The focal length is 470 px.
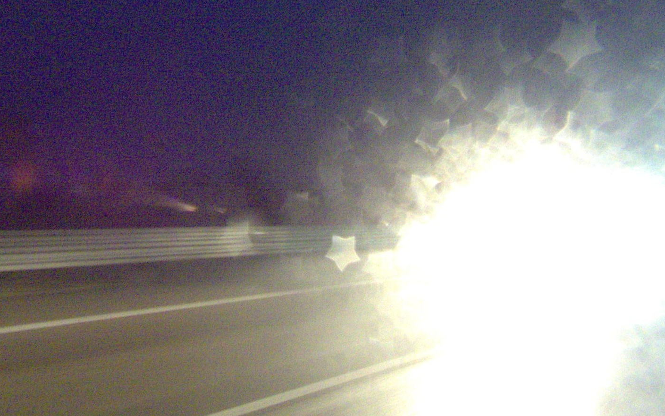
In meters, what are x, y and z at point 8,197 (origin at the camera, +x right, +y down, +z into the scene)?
(-33.47, -1.07, 45.71)

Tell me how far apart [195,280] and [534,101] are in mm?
9153

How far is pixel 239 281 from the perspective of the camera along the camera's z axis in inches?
385

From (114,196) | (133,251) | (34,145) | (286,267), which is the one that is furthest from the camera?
(114,196)

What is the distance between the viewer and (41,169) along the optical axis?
5110 cm

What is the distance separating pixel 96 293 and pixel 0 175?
49.9m

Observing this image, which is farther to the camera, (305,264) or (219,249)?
(305,264)

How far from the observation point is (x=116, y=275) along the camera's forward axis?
9636 millimetres

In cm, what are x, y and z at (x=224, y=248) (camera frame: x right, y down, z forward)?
(-272, 98, 1158)

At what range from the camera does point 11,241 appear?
832 centimetres

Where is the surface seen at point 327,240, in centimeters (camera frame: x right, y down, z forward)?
(-17, 93, 1391)

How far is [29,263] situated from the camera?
851 centimetres

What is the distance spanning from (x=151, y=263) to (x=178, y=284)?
8.06 ft

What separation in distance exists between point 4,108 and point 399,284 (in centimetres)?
5467

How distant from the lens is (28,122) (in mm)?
48962

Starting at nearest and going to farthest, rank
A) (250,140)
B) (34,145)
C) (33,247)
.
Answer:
1. (250,140)
2. (33,247)
3. (34,145)

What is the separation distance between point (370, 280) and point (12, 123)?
5323 cm

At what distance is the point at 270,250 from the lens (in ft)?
40.9

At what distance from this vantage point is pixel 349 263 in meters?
13.8

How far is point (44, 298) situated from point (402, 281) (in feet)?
23.6

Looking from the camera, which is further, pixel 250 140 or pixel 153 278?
pixel 153 278

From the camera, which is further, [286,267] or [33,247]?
[286,267]

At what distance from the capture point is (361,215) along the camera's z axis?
68.9 m
